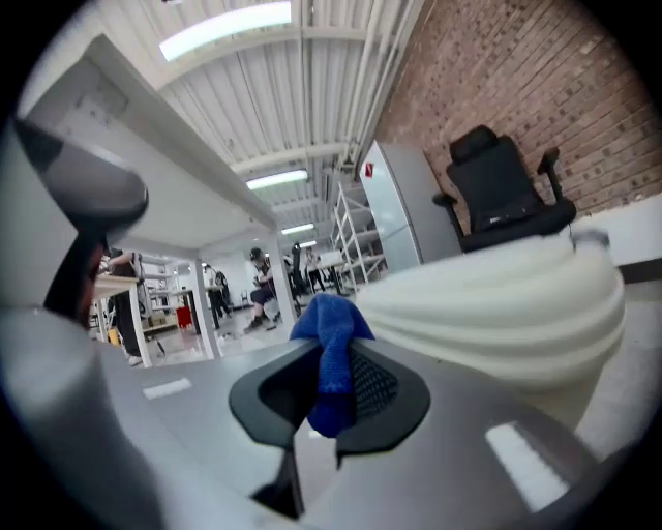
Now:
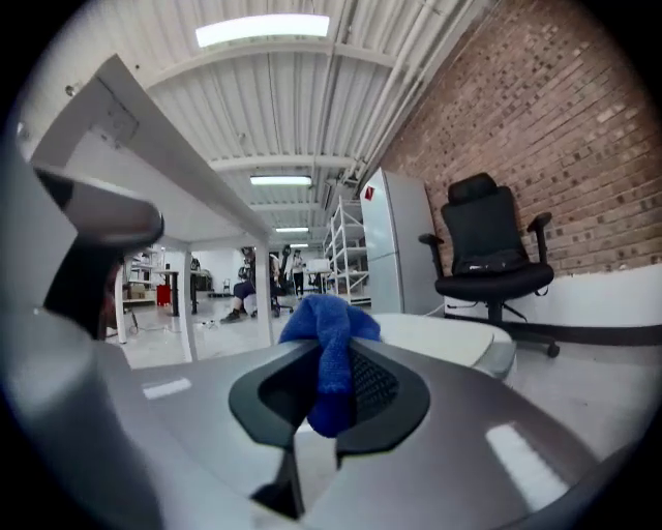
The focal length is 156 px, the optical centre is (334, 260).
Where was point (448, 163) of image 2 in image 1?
[442, 124]
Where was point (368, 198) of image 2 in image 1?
[369, 175]
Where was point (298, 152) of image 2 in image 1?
[288, 147]
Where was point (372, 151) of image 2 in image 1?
[363, 130]
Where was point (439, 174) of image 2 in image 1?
[435, 138]
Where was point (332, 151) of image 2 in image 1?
[322, 139]
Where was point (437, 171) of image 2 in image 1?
[432, 135]
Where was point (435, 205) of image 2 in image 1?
[439, 170]
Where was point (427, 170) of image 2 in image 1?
[423, 136]
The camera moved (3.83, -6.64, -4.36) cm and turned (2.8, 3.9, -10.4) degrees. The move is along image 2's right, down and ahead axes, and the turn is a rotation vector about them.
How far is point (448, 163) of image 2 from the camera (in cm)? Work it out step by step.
Match in image 1: (442, 124)
Lens distortion: too large to triangulate
Estimated depth ≈ 113.1 cm
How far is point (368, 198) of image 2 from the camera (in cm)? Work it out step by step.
Match in image 1: (369, 175)
Lens distortion: too large to triangulate
Estimated depth ≈ 156.1 cm
